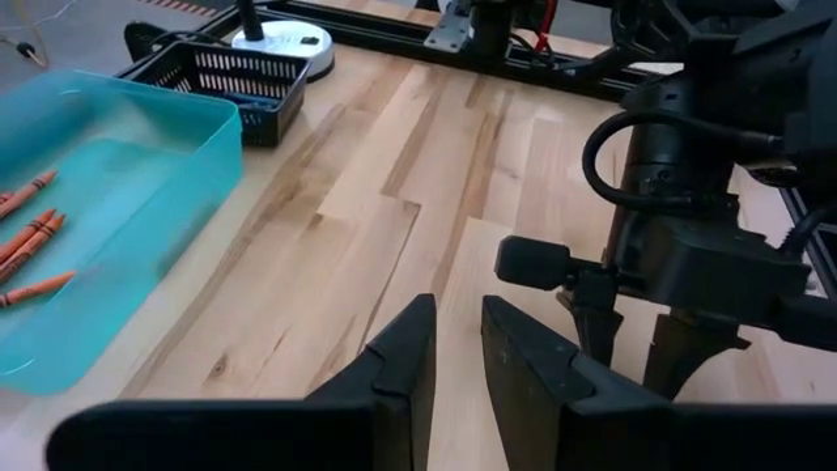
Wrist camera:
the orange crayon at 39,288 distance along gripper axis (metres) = 0.171
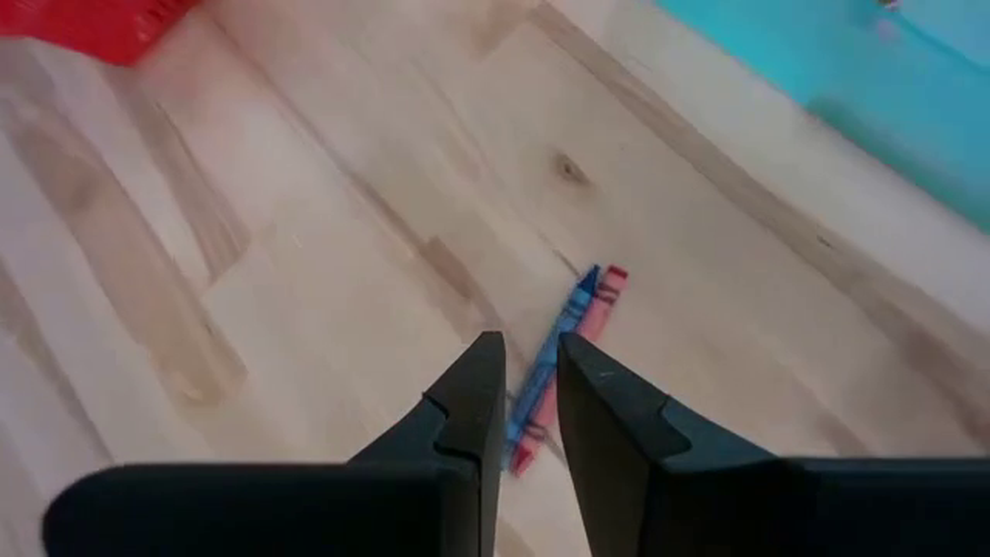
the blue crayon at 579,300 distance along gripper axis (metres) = 0.092
